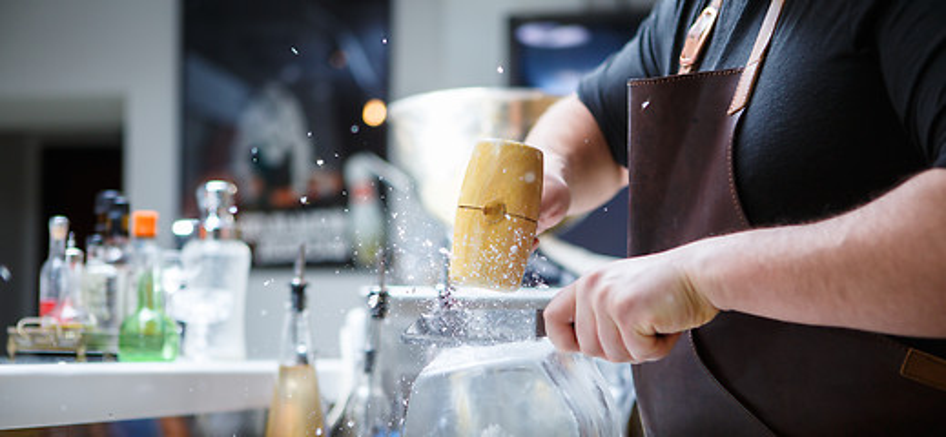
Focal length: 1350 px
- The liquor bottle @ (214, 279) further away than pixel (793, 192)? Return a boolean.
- True
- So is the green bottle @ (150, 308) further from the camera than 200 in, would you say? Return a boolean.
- False
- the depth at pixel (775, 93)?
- Somewhere near 133.3 cm.
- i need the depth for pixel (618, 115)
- Estimated at 166.9 cm.
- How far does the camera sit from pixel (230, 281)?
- It's roughly 216.2 cm from the lens.
